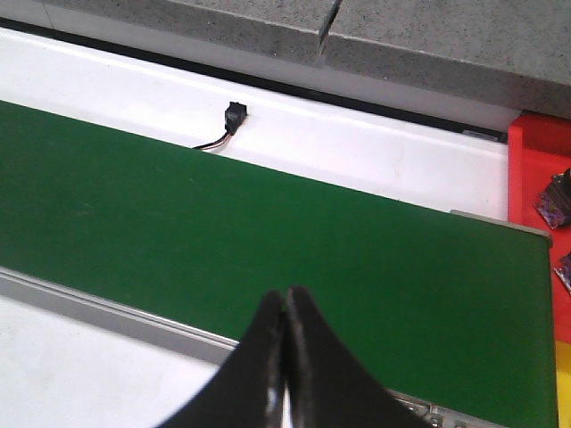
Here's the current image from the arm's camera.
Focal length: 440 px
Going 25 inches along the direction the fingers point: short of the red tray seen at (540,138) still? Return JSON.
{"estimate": false}
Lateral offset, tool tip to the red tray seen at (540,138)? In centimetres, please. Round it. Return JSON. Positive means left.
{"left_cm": -27}
